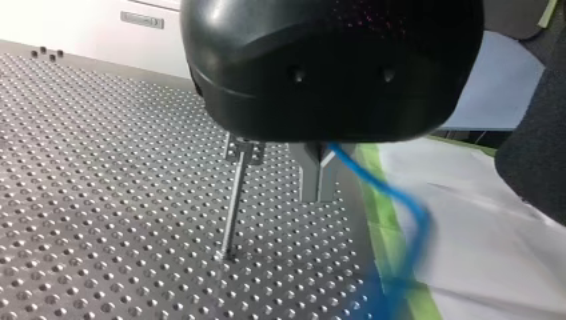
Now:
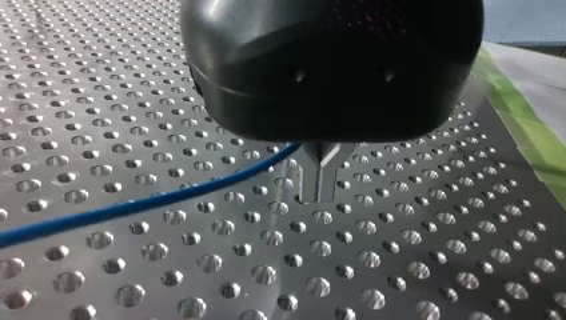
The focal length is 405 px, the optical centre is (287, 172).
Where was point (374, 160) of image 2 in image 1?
[274, 290]
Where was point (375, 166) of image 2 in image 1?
[274, 295]
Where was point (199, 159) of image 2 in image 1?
[158, 308]
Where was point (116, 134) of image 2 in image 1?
[101, 291]
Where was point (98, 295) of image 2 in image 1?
out of view
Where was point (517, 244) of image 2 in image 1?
out of view
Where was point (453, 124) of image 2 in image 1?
[334, 244]
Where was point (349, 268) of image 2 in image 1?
out of view
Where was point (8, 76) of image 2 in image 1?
[15, 241]
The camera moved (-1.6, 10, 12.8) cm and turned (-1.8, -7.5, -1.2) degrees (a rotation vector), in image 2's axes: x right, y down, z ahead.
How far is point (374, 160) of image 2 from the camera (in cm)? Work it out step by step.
In image 1: (274, 290)
Lens distortion: small
Without the rotation = (274, 290) rotated by (1.8, 7.5, 1.2) degrees = (325, 277)
Shift in y = 277 - 160 = 117 px
Pixels from centre = 277 - 172 = 105 px
Depth = (focal length * move down - pixels from centre * move ahead) / shift = (405 * 10 - 105 * 12.8) / 117 = (4050 - 1344) / 117 = 2706 / 117 = 23.1 cm
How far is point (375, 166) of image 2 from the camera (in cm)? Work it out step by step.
In image 1: (274, 295)
Lens distortion: small
Without the rotation = (274, 295) rotated by (1.8, 7.5, 1.2) degrees = (325, 282)
Shift in y = 282 - 166 = 116 px
Pixels from centre = 282 - 172 = 110 px
Depth = (focal length * move down - pixels from centre * move ahead) / shift = (405 * 10 - 110 * 12.8) / 116 = (4050 - 1408) / 116 = 2642 / 116 = 22.8 cm
